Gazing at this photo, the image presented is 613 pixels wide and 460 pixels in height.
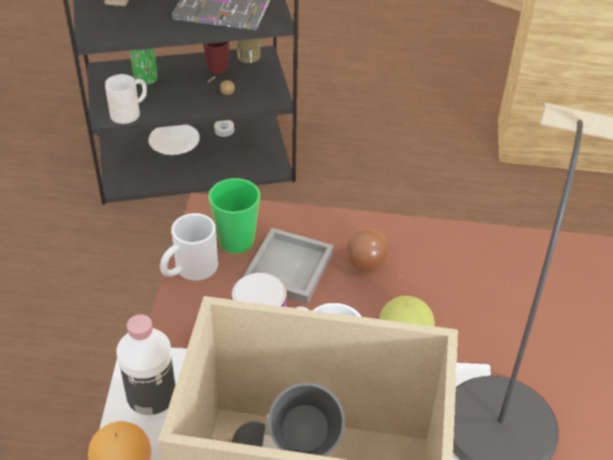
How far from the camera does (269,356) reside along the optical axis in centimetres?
110.0

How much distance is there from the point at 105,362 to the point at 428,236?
3.327ft

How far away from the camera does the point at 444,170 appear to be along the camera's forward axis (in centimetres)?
267.0

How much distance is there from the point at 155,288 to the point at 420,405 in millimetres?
1301

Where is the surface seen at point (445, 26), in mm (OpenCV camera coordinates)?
(509, -743, 3247)

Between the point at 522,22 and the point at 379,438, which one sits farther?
the point at 522,22

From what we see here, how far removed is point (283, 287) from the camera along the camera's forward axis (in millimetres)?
1216

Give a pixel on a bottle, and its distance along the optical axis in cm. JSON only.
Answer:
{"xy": [147, 370], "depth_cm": 110.9}

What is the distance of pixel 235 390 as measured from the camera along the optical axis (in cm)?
116.3

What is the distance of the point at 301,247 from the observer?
1.42 m

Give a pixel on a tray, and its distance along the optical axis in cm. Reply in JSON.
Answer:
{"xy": [292, 262], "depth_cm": 139.8}

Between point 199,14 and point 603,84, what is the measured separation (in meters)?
1.12

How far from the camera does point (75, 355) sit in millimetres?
2150

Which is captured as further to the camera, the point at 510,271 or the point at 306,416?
the point at 510,271

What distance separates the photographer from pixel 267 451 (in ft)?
2.98

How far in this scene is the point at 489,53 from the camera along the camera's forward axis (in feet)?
10.26

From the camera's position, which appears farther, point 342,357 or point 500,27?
point 500,27

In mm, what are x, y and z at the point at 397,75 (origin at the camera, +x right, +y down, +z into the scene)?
(307, -525, 3019)

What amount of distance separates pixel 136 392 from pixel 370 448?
312mm
